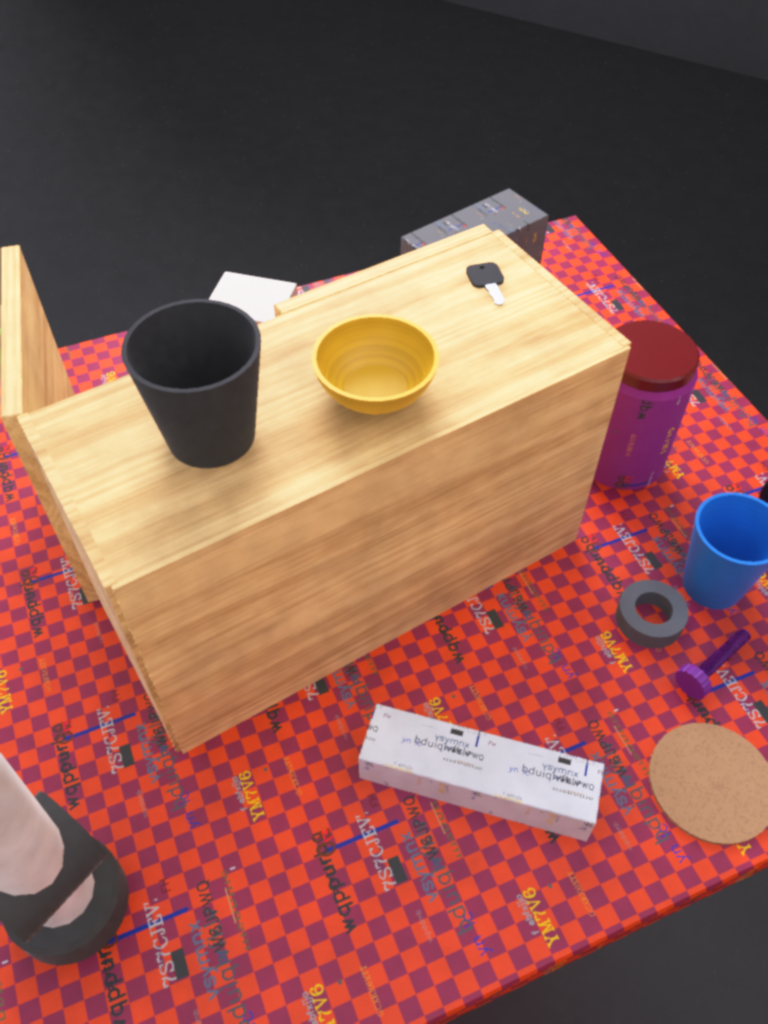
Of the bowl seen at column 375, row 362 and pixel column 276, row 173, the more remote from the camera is pixel column 276, row 173.
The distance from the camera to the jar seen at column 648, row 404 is 778 mm.
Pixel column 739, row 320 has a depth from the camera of 2426 mm.
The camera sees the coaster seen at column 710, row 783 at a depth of 692 mm.
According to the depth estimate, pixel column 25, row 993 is 606 mm from the camera.
